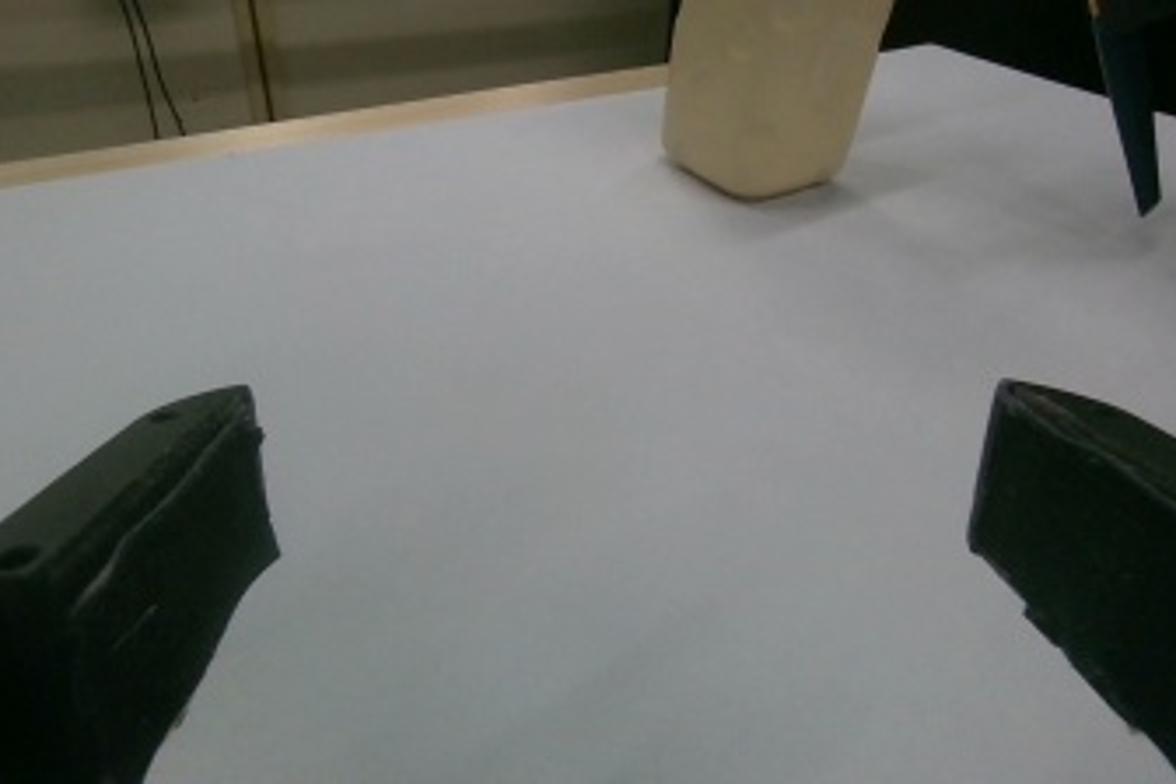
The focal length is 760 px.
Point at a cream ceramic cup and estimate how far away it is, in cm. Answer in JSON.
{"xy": [775, 40], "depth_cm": 33.8}
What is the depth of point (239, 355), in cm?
27.1
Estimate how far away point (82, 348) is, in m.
0.271
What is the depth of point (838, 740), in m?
0.171
